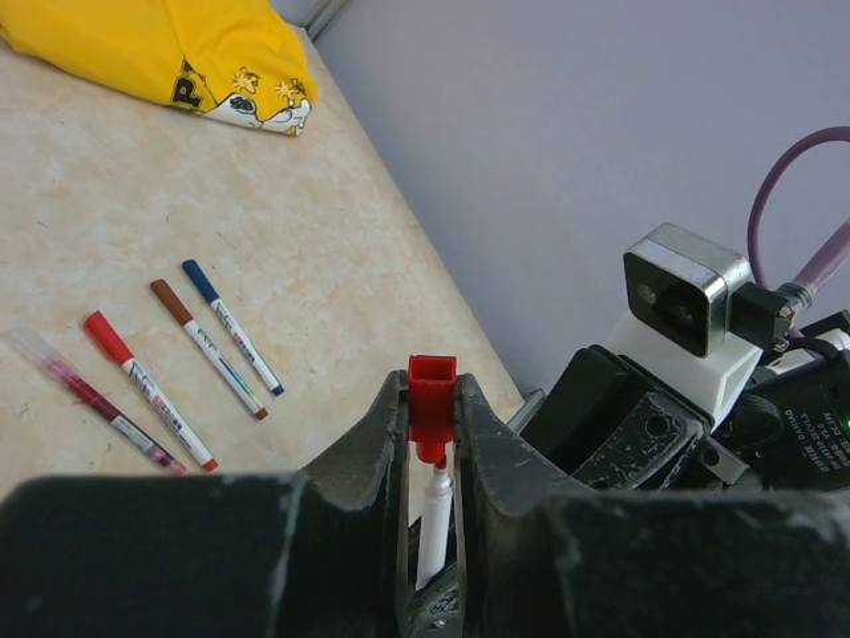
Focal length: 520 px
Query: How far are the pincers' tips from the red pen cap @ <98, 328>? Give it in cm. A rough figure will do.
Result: 32cm
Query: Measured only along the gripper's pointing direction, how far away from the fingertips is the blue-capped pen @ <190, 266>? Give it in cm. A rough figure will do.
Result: 24cm
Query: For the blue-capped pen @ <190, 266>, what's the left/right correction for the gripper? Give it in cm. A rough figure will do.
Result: Left 21cm
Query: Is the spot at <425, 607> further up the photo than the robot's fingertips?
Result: No
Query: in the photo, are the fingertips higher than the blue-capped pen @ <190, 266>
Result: No
